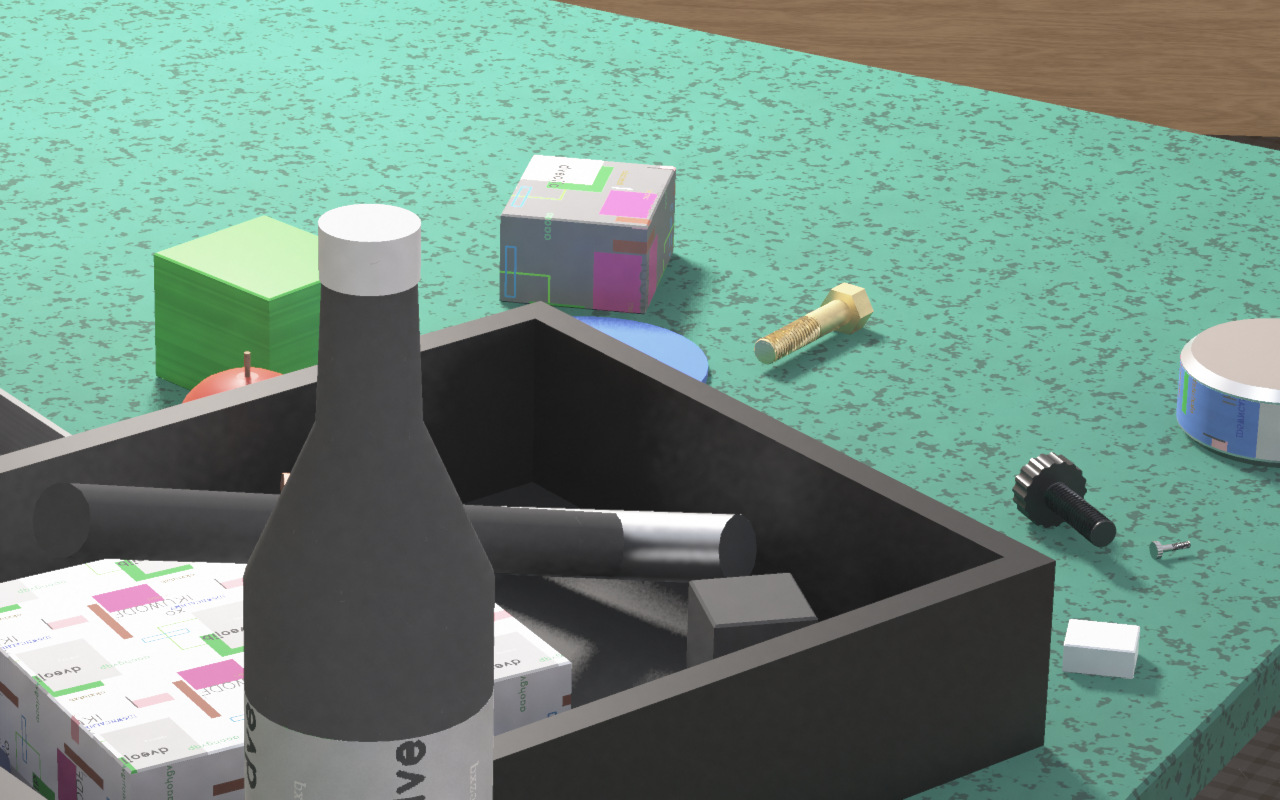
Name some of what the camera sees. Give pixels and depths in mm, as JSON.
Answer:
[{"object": "block", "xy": [1101, 649], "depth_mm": 1813}, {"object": "bolt", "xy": [1060, 498], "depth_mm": 1920}]

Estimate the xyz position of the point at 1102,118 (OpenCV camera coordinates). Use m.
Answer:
(0.227, -0.138, 2.372)

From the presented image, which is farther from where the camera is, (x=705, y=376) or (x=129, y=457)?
(x=705, y=376)

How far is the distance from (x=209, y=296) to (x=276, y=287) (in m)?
0.033

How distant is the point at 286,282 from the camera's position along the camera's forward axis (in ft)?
6.575

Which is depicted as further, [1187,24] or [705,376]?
[1187,24]

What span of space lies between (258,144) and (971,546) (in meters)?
0.662

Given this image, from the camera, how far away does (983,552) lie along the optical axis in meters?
1.745

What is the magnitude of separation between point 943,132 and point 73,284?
0.455 metres

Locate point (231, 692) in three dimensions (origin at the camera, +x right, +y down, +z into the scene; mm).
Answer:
(-140, 100, 1657)

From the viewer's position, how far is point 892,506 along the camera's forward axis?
1.780 metres

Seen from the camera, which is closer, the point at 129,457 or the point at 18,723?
the point at 18,723

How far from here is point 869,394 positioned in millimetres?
2055

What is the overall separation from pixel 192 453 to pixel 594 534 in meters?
0.158

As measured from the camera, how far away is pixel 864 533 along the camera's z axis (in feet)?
5.895

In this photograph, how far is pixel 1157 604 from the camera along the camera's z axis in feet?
6.152

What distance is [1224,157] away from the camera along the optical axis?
2.326 meters

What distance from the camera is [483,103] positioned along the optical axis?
2.371 metres
